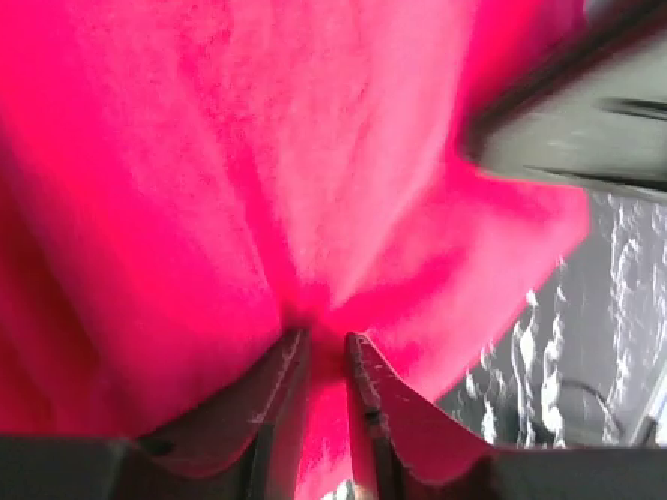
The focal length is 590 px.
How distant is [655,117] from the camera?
0.539 ft

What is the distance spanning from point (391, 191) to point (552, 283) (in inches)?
6.87

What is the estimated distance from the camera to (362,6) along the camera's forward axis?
0.151 m

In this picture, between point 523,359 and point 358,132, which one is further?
point 523,359

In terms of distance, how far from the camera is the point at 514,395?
29.6 centimetres

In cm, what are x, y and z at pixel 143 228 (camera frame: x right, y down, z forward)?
(-3.5, -0.4, 10.8)

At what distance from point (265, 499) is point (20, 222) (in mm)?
58

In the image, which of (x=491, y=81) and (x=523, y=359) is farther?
(x=523, y=359)

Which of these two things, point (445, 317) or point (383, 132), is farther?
point (445, 317)

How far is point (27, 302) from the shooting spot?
96mm

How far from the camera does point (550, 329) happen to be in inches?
12.57

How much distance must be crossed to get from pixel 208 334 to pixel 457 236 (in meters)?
0.104

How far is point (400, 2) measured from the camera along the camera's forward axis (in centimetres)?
16.1

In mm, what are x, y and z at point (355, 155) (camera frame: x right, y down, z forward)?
(6, -25, 157)

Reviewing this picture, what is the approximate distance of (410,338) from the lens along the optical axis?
0.185 meters

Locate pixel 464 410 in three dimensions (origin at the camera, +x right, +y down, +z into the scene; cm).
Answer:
(5.7, 7.0, 25.1)

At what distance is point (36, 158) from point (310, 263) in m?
0.073

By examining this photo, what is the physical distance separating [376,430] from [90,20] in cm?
8.0

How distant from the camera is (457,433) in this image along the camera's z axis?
0.084 metres

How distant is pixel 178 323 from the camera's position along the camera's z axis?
0.385 feet

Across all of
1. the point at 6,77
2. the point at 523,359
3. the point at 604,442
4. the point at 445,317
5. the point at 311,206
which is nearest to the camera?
the point at 6,77

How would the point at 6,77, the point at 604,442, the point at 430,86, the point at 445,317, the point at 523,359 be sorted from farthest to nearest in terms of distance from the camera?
the point at 604,442 → the point at 523,359 → the point at 445,317 → the point at 430,86 → the point at 6,77

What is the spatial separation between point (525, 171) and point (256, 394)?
4.29 inches
